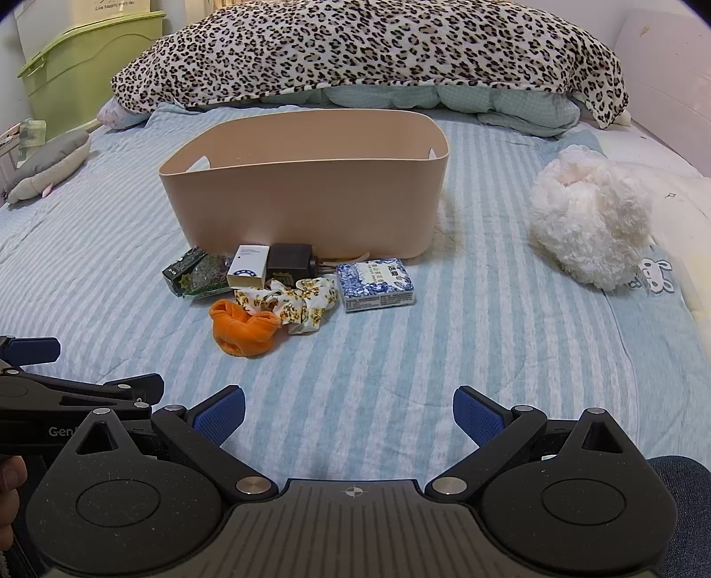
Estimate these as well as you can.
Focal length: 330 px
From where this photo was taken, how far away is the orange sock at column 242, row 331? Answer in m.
0.25 metres

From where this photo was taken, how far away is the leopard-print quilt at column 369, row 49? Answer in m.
0.60 metres

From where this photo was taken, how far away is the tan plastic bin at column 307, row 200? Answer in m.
0.28 metres

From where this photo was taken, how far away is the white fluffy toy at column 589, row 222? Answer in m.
0.28 metres

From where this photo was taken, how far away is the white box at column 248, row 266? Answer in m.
0.28 metres

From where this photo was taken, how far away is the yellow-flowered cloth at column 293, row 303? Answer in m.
0.27 metres

